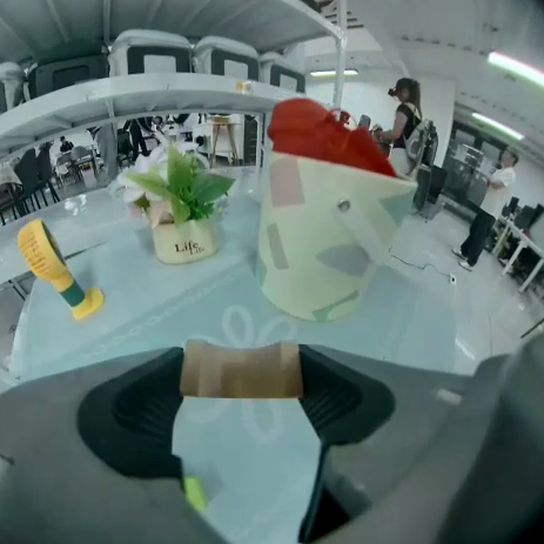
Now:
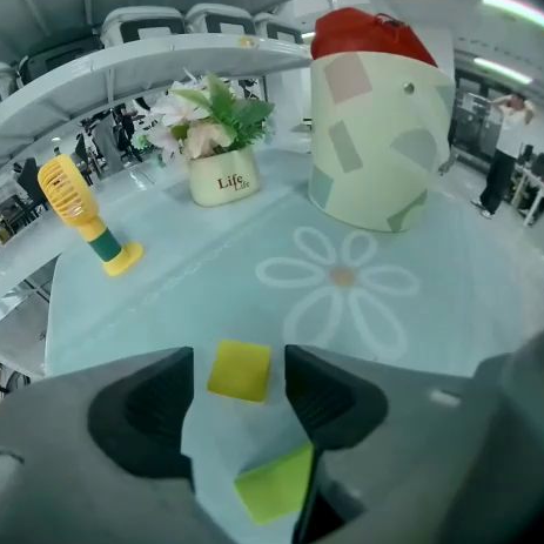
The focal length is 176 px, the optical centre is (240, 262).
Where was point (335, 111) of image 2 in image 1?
[272, 212]
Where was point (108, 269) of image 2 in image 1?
[73, 312]
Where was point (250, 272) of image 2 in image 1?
[177, 344]
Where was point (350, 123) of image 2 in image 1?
[282, 229]
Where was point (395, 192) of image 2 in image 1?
[320, 292]
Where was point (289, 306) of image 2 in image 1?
hidden
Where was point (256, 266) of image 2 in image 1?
[184, 339]
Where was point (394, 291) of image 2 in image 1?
hidden
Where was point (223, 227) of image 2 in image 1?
[171, 291]
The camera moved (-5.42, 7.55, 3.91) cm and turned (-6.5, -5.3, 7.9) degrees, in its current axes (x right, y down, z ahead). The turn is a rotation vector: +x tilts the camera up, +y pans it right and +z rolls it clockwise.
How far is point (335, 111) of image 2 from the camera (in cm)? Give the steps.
Same point in image 1: (272, 212)
Lens distortion: too large to triangulate
Depth ≈ 13.4 cm
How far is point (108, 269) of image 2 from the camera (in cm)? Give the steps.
Same point in image 1: (73, 312)
Lens distortion: too large to triangulate
Depth ≈ 20.0 cm
